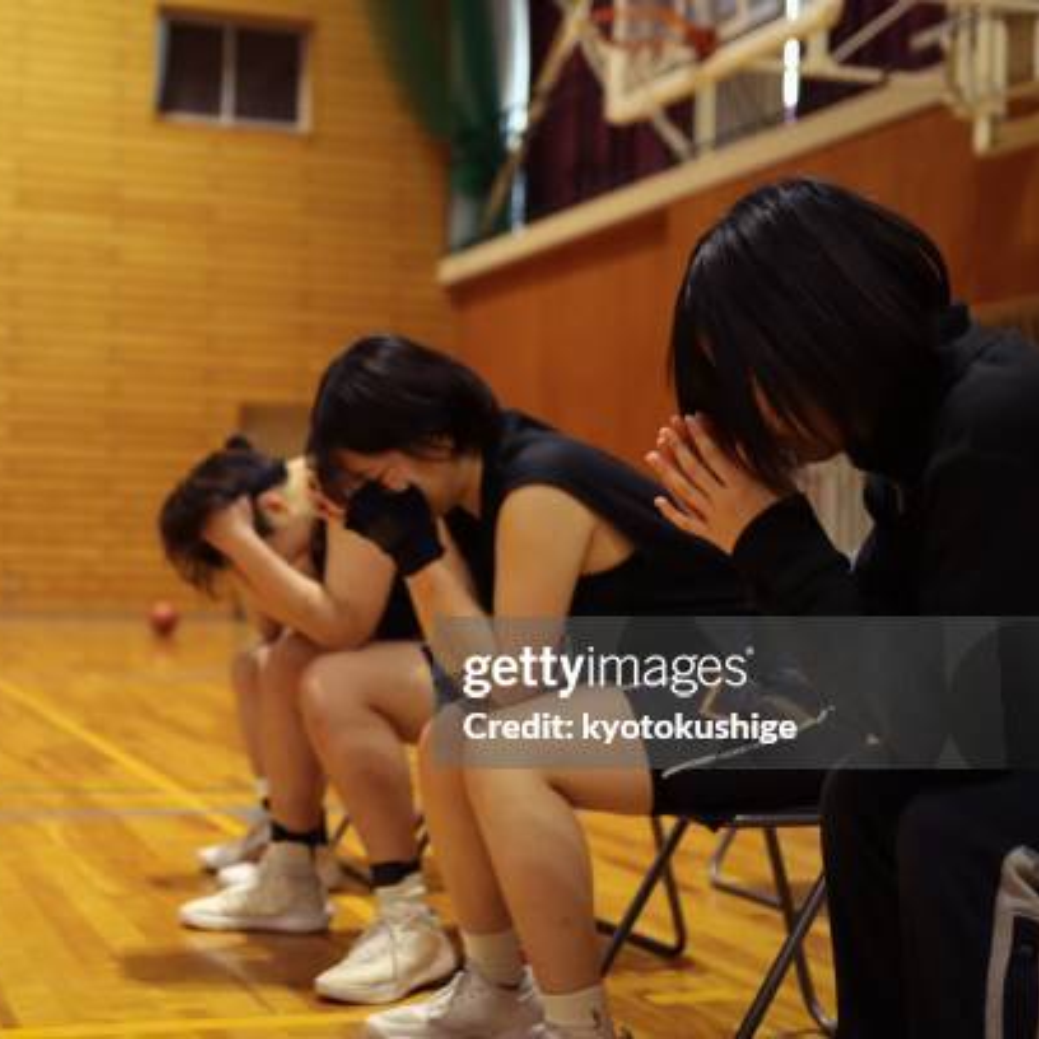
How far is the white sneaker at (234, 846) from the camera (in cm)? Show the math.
Opposite edges: (200, 867), (268, 818)
Real span across the view ~ 16.6 cm
Span in pixels = sqrt((268 - 200)**2 + (867 - 818)**2) = 84 px
Focal length ~ 1630 px
Depth = focal length * real span / span in pixels = 1630 * 16.6 / 84 = 322.1 cm
